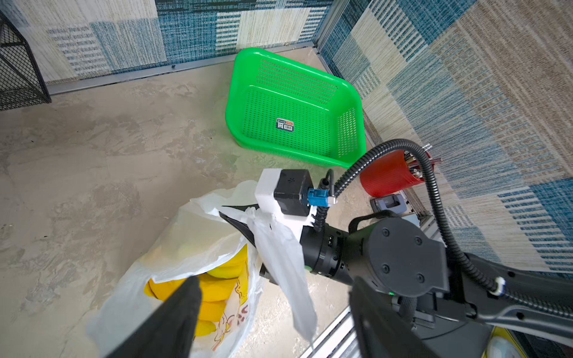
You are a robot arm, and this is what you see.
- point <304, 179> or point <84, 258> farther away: Point <84, 258>
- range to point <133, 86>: 487 mm
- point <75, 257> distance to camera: 359 mm
